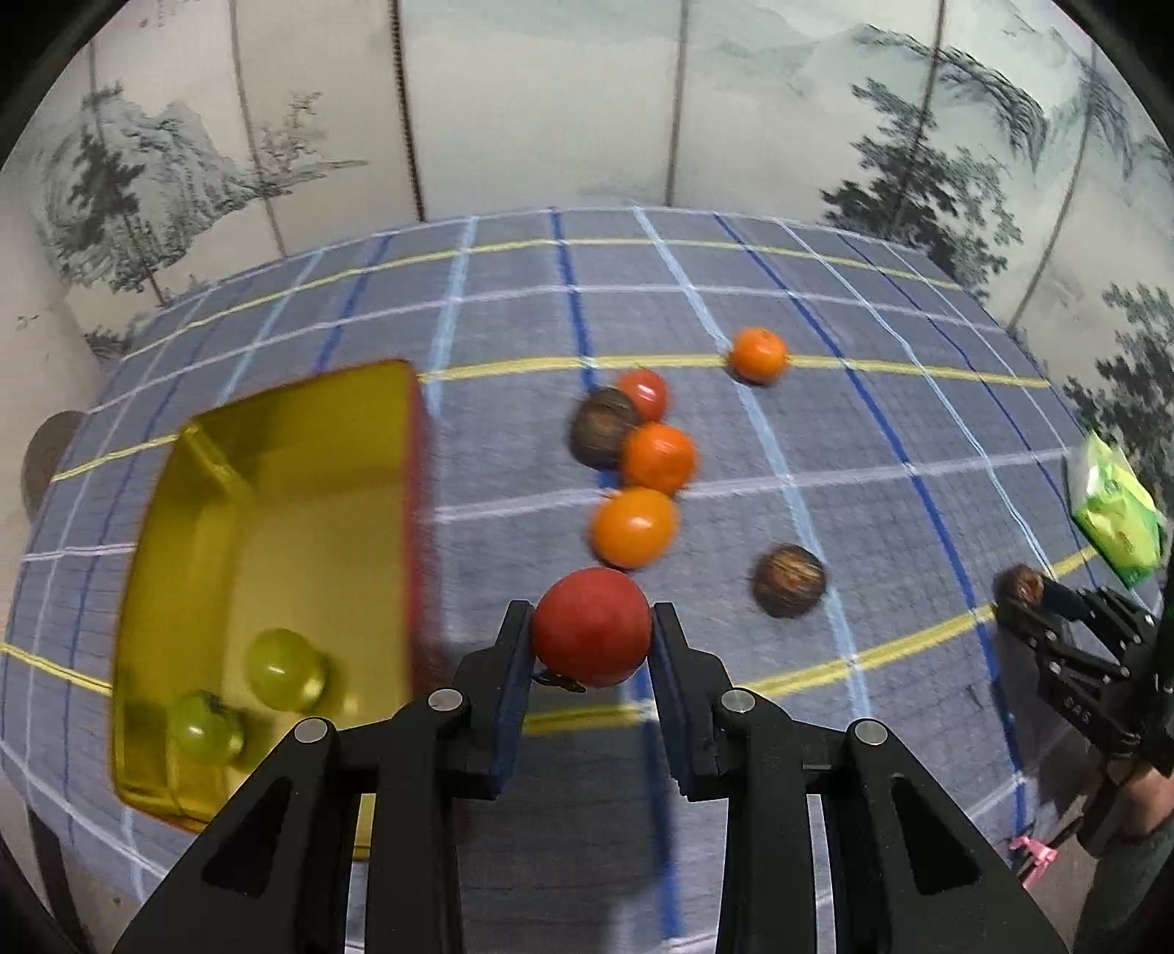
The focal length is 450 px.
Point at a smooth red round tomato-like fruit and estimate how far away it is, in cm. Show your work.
Location: (593, 621)
Endpoints: (571, 678), (616, 571)
Size in the image = √((616 - 571)² + (678 - 571)²) = 116 px
Real size ≈ 2.9 cm
Depth = focal length × real size / size in the image = 450 × 2.9 / 116 = 11.2 cm
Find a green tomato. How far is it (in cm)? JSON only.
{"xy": [287, 671], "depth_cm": 14.4}
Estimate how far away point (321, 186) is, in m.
0.685
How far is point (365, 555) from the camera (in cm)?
20.9
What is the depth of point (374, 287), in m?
0.374
